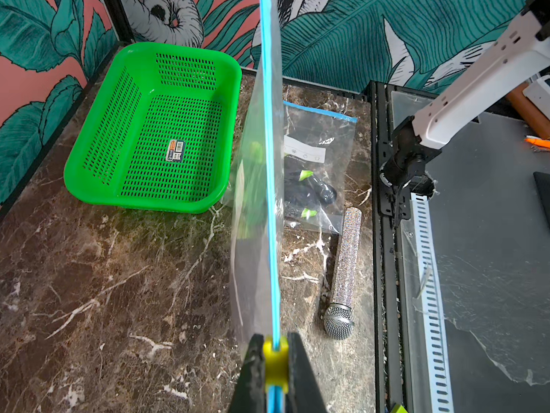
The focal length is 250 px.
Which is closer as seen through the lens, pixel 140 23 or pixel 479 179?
pixel 479 179

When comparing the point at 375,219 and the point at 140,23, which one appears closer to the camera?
the point at 375,219

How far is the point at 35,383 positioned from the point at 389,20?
942 mm

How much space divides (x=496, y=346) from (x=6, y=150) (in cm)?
100.2

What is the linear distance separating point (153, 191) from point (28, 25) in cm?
38.8

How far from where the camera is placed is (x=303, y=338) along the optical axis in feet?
1.443

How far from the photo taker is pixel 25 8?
1.612 feet

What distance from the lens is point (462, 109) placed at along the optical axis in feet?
1.224

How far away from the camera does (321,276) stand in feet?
1.602

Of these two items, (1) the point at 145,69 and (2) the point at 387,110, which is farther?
(2) the point at 387,110

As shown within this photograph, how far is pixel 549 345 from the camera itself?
475 millimetres

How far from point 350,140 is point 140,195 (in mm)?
488

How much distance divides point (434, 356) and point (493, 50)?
1.502 feet

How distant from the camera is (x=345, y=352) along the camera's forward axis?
43.8 cm

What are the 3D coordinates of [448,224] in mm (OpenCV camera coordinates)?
(390, 37, 564)

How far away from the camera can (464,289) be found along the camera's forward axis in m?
0.504

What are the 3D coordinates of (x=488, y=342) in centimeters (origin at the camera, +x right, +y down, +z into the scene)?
(39.8, 23.7, 46.6)

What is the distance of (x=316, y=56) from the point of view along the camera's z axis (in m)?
0.697

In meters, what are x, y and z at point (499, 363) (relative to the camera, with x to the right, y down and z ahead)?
(0.405, 0.264, 0.453)

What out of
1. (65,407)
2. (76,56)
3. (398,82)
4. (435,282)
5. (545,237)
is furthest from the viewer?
(398,82)

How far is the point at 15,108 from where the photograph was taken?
505mm

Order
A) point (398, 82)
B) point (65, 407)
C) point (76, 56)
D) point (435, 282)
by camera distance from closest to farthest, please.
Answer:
point (65, 407) < point (435, 282) < point (76, 56) < point (398, 82)

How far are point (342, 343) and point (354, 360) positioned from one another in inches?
1.20
